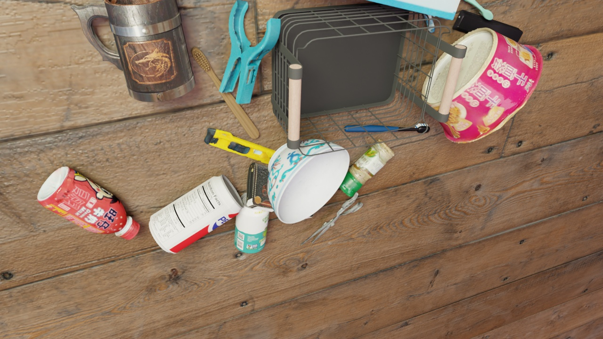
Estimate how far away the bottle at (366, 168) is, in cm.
76.1
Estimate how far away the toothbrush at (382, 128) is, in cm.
74.3
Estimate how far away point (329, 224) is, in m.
0.791
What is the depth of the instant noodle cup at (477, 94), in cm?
65.5
